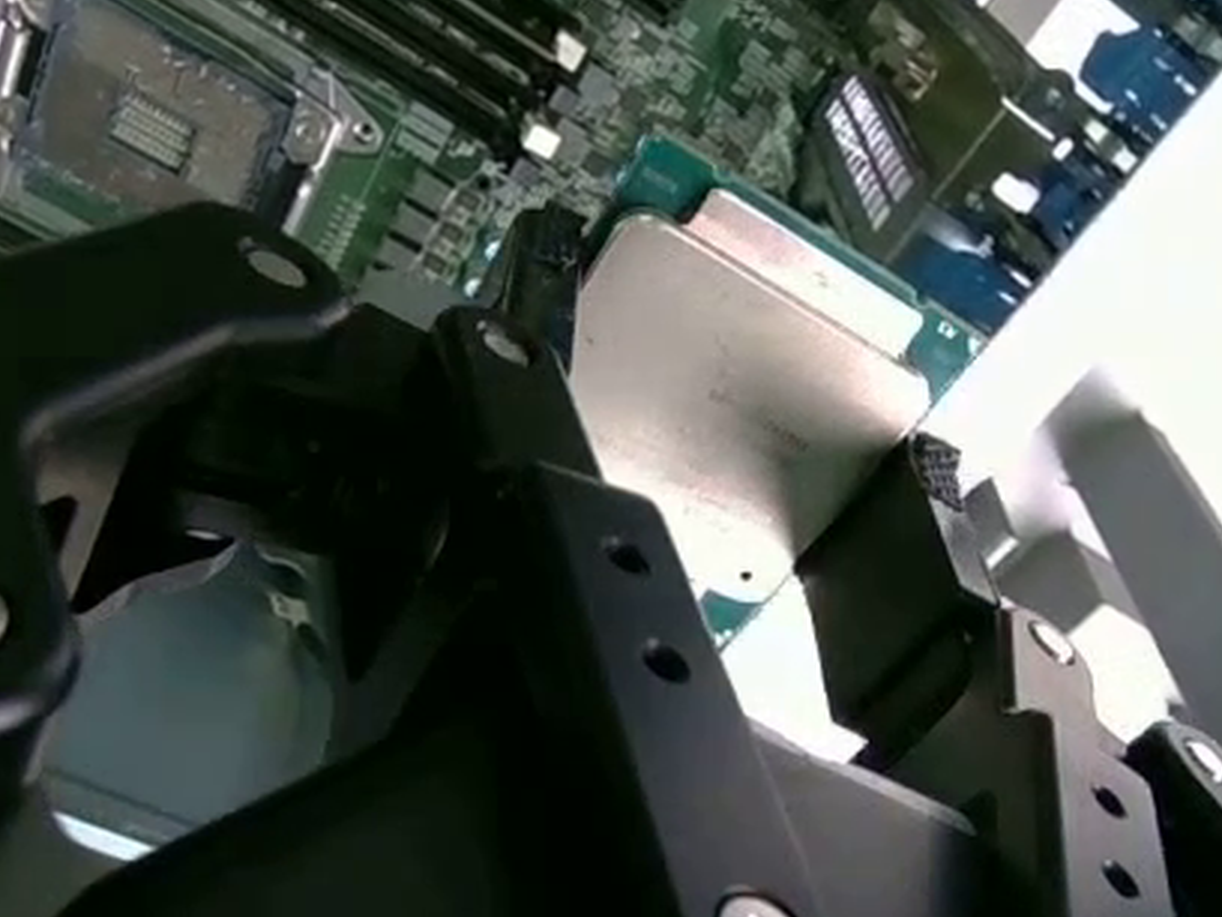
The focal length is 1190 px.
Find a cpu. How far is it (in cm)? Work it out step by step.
Location: (747, 379)
Edges: (591, 264), (854, 487)
Apparent size = √((854 - 591)² + (487 - 264)²) = 345 px
Real size ≈ 4.7 cm
Distance from the camera = focal length · real size / apparent size = 1190 · 4.7 / 345 = 16.2 cm
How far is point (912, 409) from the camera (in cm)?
15.9
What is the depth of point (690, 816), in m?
0.07
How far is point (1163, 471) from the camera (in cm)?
35.8
